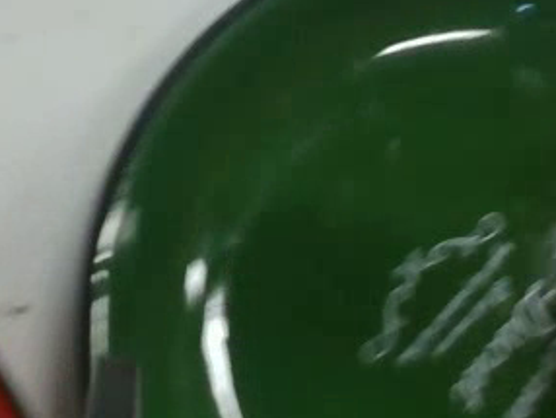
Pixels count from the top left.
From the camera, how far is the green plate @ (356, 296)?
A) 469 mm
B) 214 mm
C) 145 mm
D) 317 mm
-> D) 317 mm
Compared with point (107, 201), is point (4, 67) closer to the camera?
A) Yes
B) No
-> B) No
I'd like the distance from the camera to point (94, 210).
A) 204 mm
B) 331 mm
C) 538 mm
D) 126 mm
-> B) 331 mm
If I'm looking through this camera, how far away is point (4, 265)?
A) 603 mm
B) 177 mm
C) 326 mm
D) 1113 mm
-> C) 326 mm
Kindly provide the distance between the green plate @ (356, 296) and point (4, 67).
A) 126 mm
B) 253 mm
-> A) 126 mm
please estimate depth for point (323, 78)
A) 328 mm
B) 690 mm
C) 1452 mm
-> A) 328 mm
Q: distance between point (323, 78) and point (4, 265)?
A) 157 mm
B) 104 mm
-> B) 104 mm
